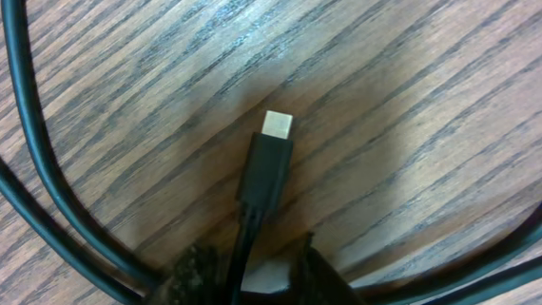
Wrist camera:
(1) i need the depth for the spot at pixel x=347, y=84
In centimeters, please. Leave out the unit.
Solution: 9.2
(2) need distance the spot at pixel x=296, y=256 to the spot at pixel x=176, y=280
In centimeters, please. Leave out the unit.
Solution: 4.3
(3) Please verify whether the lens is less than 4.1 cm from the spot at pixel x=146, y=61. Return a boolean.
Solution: false
